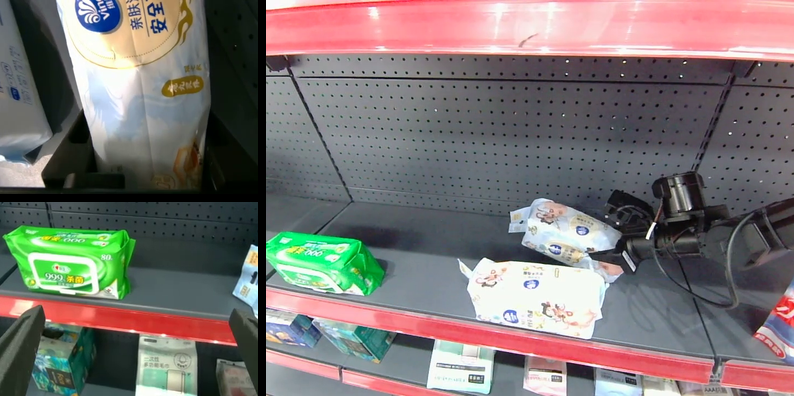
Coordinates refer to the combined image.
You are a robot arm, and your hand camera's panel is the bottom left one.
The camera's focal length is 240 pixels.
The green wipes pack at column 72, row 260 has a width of 10.9 cm.
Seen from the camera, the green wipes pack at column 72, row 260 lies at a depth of 37.5 cm.
